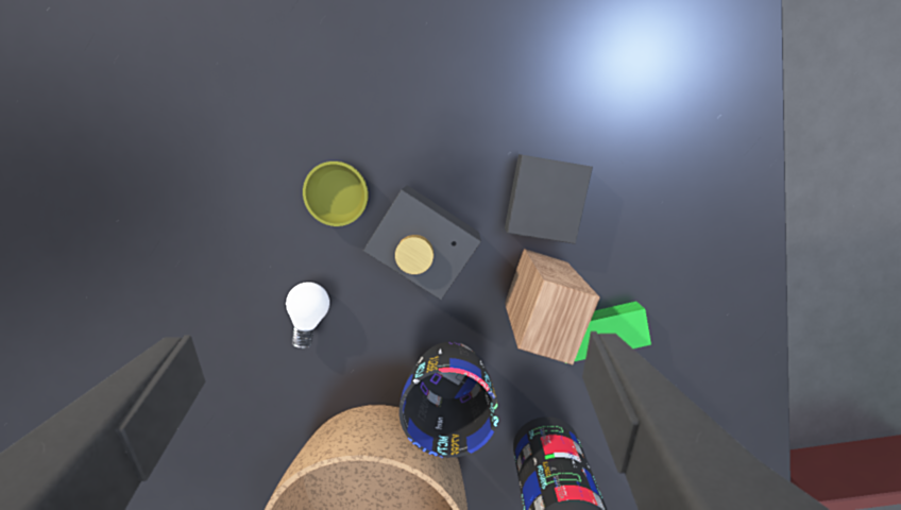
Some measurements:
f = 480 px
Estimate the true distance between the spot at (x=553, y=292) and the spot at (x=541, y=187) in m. 0.097
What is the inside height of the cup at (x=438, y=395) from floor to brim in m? 0.069
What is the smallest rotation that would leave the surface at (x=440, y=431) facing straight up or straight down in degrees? 85
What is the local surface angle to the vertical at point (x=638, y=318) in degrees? 90
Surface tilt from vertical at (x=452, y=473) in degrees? 4
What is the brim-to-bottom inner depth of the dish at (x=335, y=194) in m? 0.014
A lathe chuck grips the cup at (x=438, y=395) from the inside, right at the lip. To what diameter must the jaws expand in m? 0.070
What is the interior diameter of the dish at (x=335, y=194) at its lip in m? 0.047
